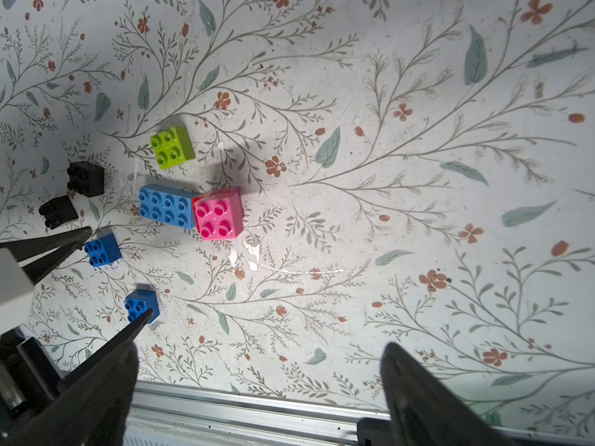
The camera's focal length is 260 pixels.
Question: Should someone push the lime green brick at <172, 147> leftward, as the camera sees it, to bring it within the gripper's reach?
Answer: no

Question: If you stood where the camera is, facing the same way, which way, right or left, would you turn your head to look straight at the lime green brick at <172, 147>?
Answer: left

